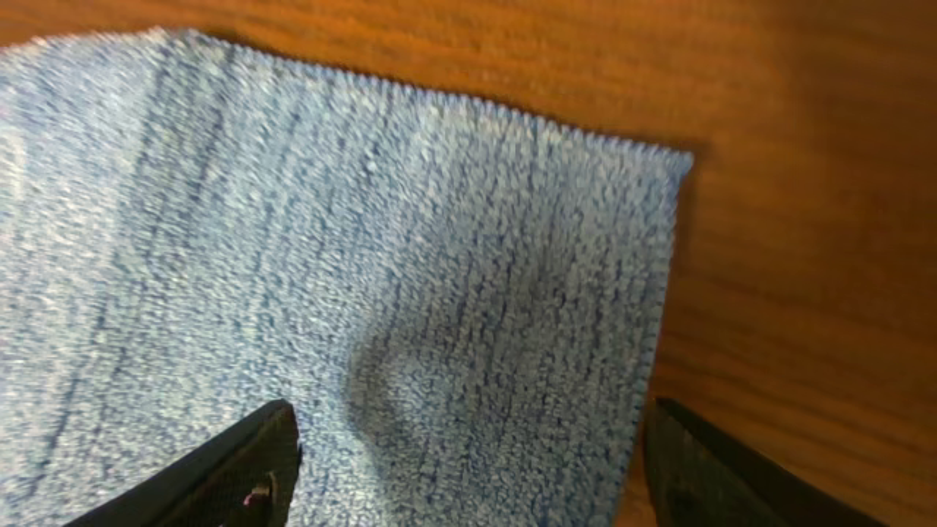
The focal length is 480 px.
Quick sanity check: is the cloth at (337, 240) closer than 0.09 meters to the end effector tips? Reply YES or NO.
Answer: YES
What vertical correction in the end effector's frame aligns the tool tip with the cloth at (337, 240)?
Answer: up 0.027 meters
